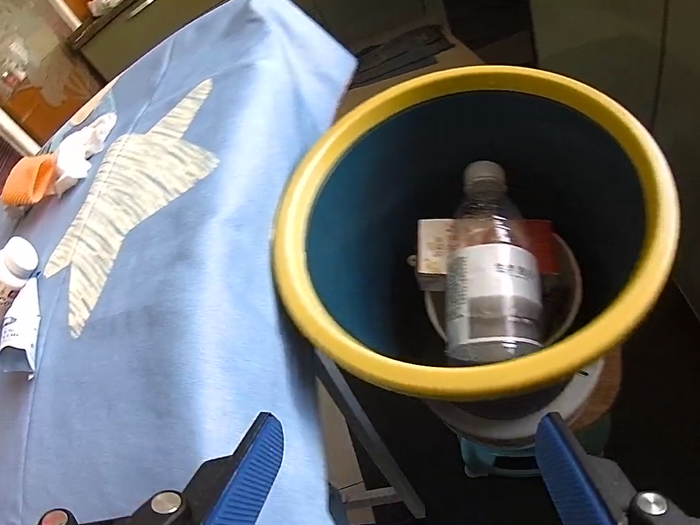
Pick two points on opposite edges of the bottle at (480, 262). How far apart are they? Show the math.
Real size ≈ 6.0 cm
Edge pixels: (448, 262), (536, 262)
Size in pixels = 536 - 448 = 88 px
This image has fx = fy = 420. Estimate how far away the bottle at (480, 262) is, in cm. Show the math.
Depth = focal length * real size / size in pixels = 420 * 6.0 / 88 = 28.6 cm
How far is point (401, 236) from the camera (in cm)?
35.4
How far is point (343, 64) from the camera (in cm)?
38.6
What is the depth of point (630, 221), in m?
0.220
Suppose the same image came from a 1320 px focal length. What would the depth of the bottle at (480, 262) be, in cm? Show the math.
Depth = focal length * real size / size in pixels = 1320 * 6.0 / 88 = 90.0 cm
